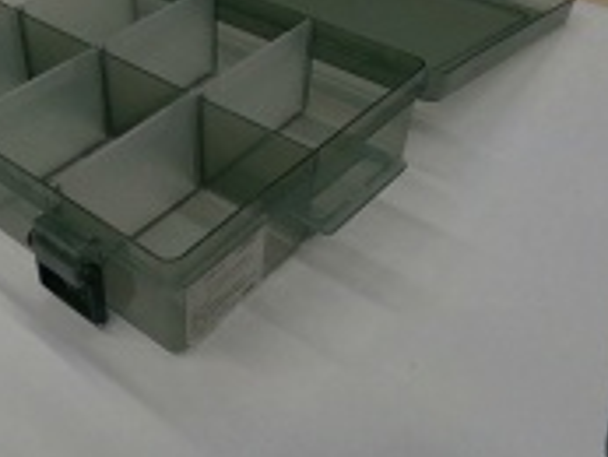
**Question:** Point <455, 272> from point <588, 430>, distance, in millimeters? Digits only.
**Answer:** 62

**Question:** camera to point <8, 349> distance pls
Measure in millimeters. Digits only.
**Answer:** 220

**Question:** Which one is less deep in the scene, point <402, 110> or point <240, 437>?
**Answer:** point <240, 437>

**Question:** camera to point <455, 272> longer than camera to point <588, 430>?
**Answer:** yes

